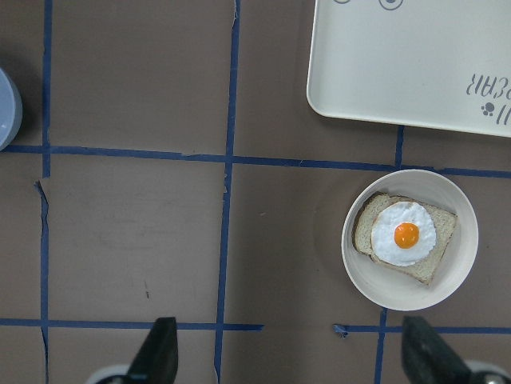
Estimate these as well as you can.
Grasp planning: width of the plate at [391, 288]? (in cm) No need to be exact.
It's about 20 cm across.
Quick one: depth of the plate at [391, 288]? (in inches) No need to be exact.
It's 21 in away.
